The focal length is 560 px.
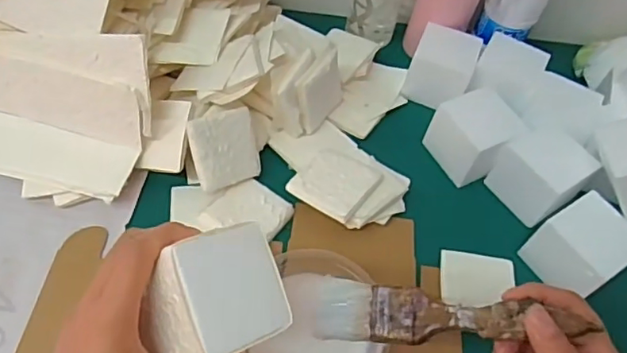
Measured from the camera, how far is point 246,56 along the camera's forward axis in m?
0.542

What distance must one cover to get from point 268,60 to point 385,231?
7.86 inches

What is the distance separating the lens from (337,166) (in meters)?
0.552

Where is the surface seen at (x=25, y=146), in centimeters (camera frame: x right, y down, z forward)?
(-28.5, -3.0, 54.0)

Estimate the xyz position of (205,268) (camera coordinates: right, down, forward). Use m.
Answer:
(-0.062, 0.051, 0.319)

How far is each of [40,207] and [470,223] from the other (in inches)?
16.57

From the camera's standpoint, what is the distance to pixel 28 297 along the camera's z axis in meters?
0.469

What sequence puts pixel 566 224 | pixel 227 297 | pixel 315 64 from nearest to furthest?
pixel 227 297
pixel 566 224
pixel 315 64

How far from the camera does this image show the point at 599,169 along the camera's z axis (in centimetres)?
53.5

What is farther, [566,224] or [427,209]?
[427,209]

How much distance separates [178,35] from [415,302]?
361mm

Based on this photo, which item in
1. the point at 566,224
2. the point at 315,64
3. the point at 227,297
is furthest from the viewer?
the point at 315,64

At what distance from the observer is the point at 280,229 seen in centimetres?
52.9

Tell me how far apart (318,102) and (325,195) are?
0.338 feet

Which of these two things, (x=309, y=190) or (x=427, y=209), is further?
(x=427, y=209)

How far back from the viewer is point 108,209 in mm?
516

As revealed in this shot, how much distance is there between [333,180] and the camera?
540 mm

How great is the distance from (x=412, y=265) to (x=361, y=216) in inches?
2.55

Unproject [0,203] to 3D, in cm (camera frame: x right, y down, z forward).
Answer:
(-28.7, 2.4, 50.4)

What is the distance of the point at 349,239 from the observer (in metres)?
0.533

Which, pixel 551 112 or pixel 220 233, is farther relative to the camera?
pixel 551 112

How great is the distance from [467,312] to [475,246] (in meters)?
0.226

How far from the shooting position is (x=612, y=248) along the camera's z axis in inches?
19.65
